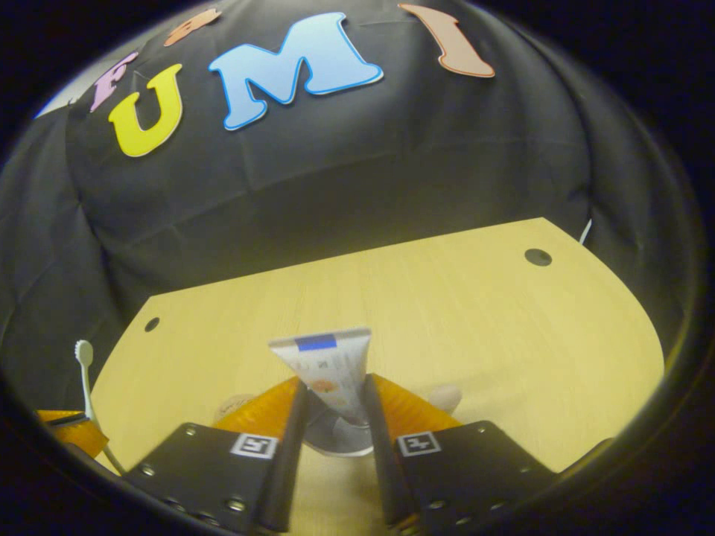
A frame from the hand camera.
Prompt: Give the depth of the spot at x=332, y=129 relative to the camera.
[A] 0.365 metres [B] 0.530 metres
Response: [A]

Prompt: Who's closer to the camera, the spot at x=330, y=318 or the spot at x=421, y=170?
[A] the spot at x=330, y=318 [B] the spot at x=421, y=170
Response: [A]

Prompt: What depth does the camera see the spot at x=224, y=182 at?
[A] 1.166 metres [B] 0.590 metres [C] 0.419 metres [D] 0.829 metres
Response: [C]

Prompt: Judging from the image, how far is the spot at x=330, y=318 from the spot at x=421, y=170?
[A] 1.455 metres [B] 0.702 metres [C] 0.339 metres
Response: [C]

